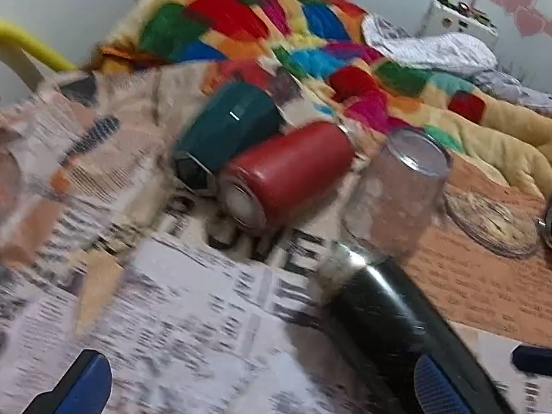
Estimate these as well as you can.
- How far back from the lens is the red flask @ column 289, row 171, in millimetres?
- approx. 258 millimetres
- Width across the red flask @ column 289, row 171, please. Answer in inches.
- approx. 2.3 inches
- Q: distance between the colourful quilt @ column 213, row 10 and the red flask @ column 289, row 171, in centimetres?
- approx. 54.0 centimetres
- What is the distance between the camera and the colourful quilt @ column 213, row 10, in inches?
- approx. 23.4 inches
